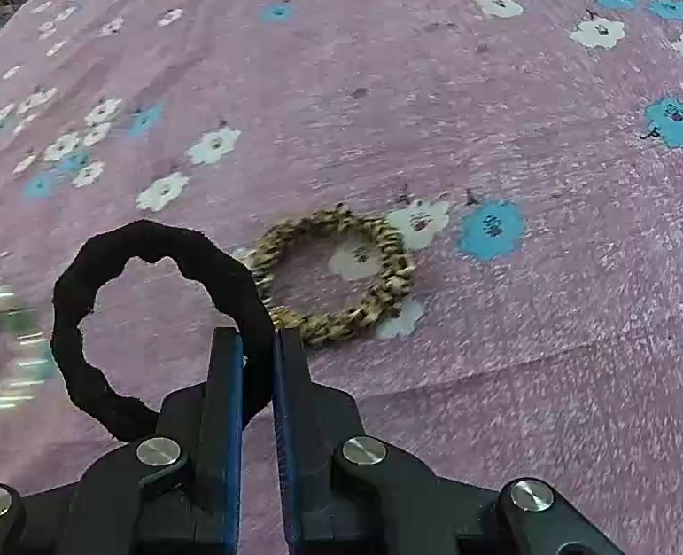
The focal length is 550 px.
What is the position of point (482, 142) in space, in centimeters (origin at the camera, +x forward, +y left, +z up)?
(20.1, -5.6, 5.0)

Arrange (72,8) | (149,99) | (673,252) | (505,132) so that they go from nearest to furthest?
(673,252)
(505,132)
(149,99)
(72,8)

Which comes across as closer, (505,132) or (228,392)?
(228,392)

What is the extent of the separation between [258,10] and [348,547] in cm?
33.4

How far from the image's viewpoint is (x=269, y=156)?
0.779ft

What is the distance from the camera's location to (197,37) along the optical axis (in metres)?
0.331

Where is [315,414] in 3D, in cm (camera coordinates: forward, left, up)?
(9.6, 0.4, -2.5)

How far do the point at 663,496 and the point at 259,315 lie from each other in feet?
0.383

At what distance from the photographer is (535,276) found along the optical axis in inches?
6.52

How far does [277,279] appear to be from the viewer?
0.199 meters

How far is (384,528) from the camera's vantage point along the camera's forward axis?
0.229ft

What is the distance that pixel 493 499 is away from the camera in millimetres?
77

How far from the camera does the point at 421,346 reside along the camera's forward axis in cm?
16.6

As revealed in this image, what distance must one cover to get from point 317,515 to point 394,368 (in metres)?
0.091

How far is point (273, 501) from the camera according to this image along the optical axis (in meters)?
0.152

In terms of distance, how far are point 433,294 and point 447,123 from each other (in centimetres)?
7.8

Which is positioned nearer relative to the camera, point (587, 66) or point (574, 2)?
point (587, 66)

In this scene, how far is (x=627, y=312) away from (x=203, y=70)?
265 millimetres

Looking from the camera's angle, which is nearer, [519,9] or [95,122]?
[519,9]

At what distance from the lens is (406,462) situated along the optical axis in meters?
0.084

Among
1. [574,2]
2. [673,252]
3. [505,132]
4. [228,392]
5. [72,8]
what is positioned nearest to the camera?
[228,392]

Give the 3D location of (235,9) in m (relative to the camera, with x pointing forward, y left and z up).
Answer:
(0.335, 0.069, 0.183)

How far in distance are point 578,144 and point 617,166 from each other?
18mm
